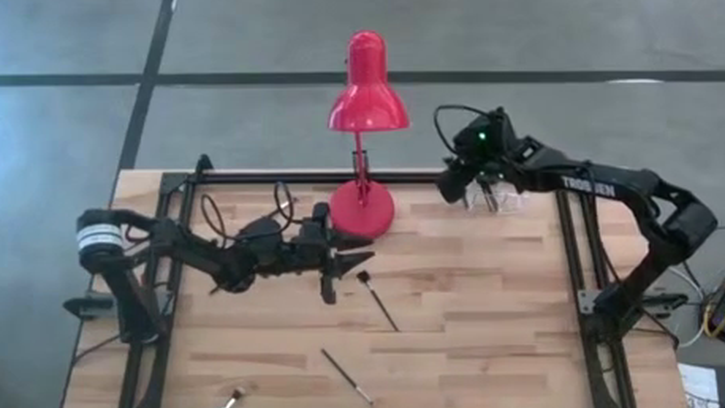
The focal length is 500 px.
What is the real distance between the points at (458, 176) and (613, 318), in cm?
38.7
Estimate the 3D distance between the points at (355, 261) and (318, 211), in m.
0.116
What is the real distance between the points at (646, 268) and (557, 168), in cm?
20.7
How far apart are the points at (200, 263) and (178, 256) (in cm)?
4.6
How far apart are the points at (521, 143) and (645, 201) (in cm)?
24.8
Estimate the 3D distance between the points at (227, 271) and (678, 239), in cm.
68.7
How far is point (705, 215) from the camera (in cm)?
68.8
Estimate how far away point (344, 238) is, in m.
0.916
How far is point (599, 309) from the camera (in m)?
0.928
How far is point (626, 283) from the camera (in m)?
0.848
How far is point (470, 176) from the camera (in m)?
1.017
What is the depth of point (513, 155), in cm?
86.9
